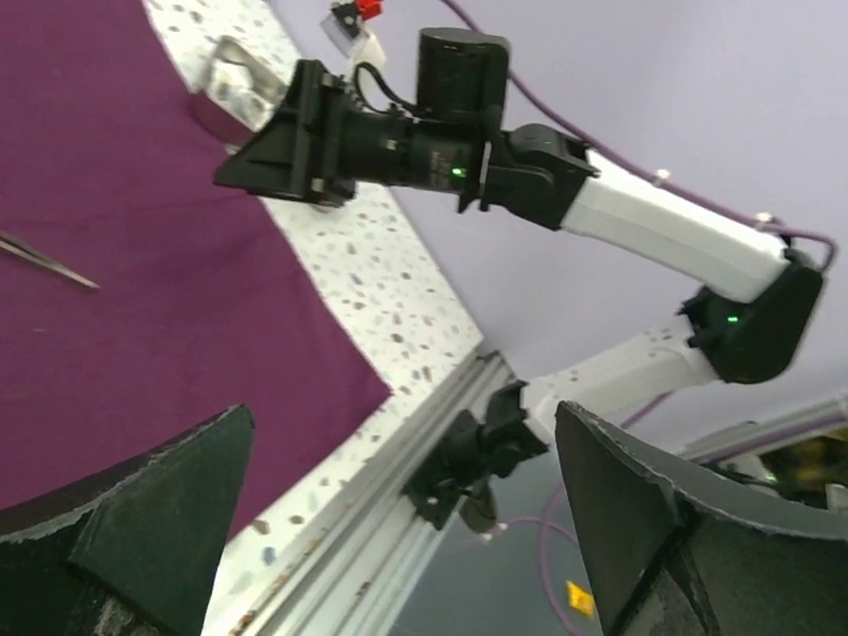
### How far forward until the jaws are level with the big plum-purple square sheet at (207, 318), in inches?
10.0 inches.

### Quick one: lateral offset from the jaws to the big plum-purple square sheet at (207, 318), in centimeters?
Left: 20.7 centimeters.

